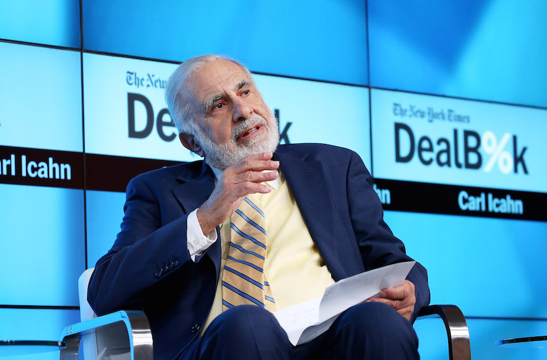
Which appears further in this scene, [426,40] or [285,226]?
[426,40]

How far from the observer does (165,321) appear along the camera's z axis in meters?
3.84

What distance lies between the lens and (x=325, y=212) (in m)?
4.16

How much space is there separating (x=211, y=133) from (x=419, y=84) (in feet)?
11.6

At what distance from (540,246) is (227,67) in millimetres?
3938

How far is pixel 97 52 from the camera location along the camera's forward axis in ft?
21.7

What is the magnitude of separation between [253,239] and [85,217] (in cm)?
246

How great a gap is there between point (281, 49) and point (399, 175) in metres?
0.93

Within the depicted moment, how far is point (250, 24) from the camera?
7328mm

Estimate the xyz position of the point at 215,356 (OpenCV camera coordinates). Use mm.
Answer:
(-120, 366, 2961)

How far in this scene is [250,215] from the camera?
4.13 metres

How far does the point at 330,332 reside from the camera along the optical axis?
3258 millimetres

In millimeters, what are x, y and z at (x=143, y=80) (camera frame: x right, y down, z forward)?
(-611, -468, 6719)

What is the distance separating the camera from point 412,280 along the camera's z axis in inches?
151

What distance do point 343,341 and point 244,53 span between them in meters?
4.26

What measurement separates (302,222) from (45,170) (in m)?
2.26

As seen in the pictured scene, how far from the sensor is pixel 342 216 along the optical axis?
4227mm

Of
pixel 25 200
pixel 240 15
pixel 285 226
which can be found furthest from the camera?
pixel 240 15

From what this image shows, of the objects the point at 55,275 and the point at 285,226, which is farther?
the point at 55,275

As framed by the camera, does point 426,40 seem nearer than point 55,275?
No

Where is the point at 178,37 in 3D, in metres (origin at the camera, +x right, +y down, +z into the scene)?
(-0.46, -0.70, 7.01)

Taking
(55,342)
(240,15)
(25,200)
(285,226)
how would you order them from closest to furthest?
(55,342) → (285,226) → (25,200) → (240,15)

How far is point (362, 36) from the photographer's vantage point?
791 cm
